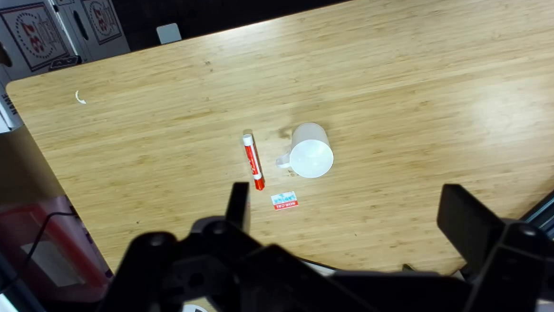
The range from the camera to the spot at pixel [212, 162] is 69.1 centimeters.
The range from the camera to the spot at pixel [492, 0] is 52.0 centimeters.
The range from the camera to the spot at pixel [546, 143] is 62.9 centimeters.
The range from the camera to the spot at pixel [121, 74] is 61.3 centimeters.
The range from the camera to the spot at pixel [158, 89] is 62.3 centimeters.
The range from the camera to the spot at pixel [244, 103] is 62.5 centimeters.
